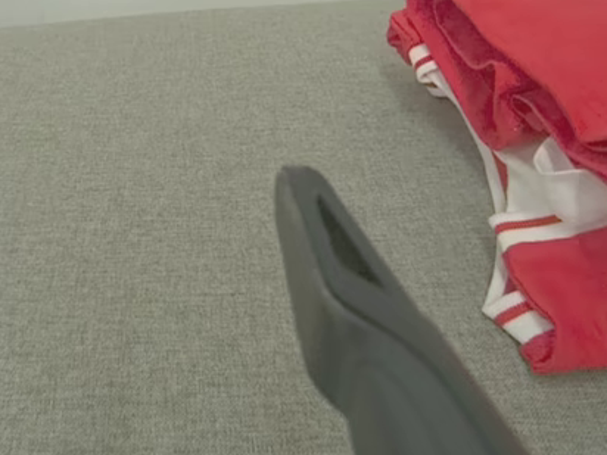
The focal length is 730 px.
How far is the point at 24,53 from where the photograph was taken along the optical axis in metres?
0.38

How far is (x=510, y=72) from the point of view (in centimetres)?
25.8

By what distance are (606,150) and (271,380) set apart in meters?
0.12

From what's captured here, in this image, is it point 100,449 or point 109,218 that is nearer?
point 100,449

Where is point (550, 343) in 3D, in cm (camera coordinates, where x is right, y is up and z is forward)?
(6.8, -3.2, 22.5)

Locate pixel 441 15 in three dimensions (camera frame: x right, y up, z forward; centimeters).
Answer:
(5.4, 8.5, 30.0)

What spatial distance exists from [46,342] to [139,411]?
0.132 feet

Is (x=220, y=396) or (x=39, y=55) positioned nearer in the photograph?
(x=220, y=396)

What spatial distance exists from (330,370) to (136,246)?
0.18m

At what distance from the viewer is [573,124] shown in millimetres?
230

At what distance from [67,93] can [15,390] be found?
17.6 centimetres

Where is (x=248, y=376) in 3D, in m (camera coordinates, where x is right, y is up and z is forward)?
(-0.017, -0.044, 0.221)

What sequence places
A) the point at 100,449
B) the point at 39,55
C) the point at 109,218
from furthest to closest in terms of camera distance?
the point at 39,55, the point at 109,218, the point at 100,449

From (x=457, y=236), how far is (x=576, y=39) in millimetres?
79

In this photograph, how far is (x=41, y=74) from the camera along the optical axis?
35.7 centimetres

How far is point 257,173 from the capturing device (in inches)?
11.45

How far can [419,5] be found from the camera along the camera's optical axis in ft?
1.01

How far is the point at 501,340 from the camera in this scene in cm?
23.6

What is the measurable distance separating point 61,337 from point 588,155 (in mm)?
167

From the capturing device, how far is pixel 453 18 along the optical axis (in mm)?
295

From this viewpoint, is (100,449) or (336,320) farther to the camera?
(100,449)

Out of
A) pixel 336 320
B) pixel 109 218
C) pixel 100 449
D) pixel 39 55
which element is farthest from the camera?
pixel 39 55

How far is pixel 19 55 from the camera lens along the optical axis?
1.243 ft
